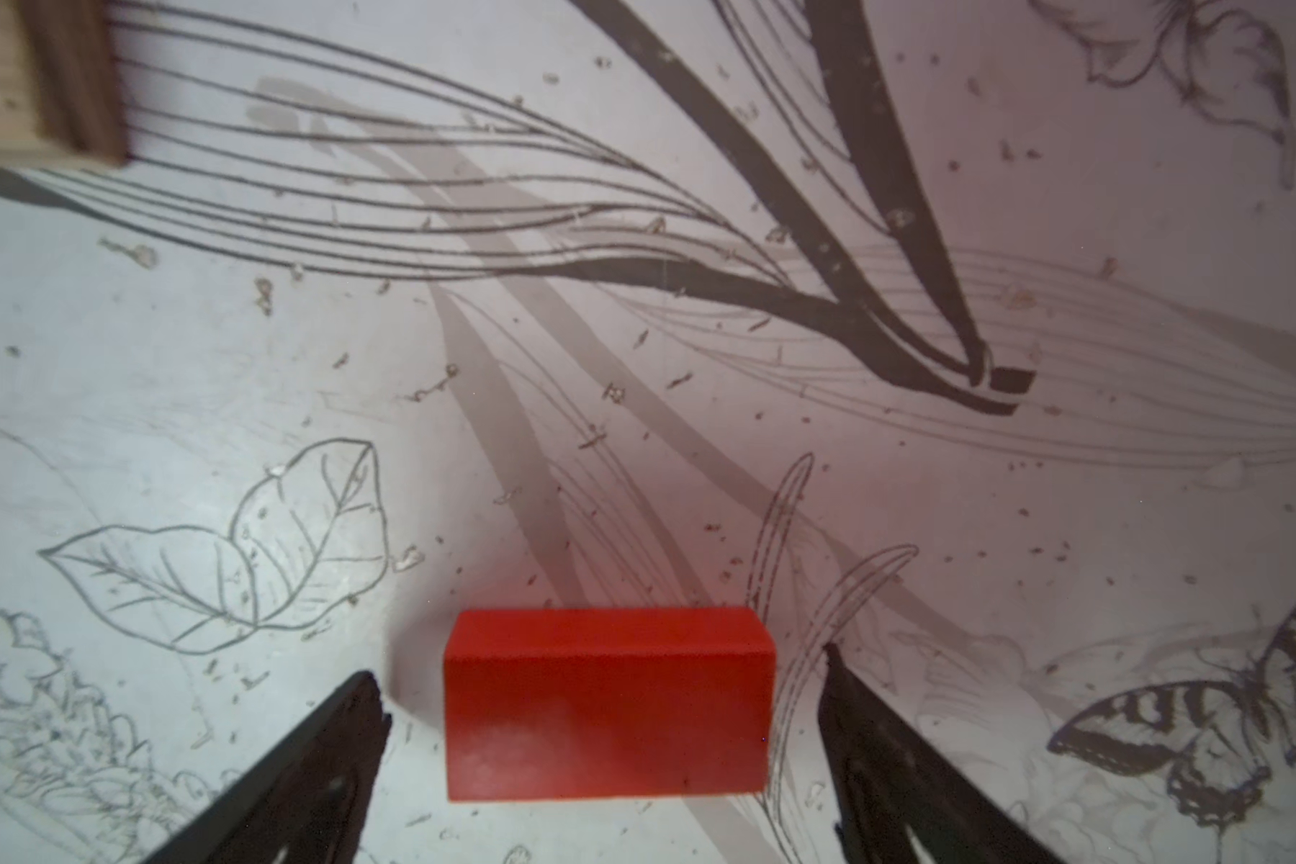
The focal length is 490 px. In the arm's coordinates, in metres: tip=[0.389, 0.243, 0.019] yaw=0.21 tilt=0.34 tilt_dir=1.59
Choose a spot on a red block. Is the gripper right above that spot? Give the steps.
Red block: at (594, 703)
Going straight down, the gripper lands at: (602, 701)
Offset right in the picture ~ -0.001 m
Offset up in the picture ~ 0.003 m
Picture right, in the arm's axes = (cos(yaw), sin(yaw)) = (cos(0.21), sin(0.21)) = (0.978, 0.208)
Picture up, in the arm's axes = (-sin(yaw), cos(yaw)) = (-0.208, 0.978)
Move = offset right * picture right + offset up * picture up = -0.001 * (0.978, 0.208) + 0.003 * (-0.208, 0.978) = (-0.002, 0.003) m
Target = tip + move = (0.389, 0.243) + (-0.002, 0.003) = (0.387, 0.246) m
Length of the move = sqrt((-0.002)**2 + 0.003**2) = 0.004 m
Lined up (within 0.02 m)? 0.004 < 0.02, so yes
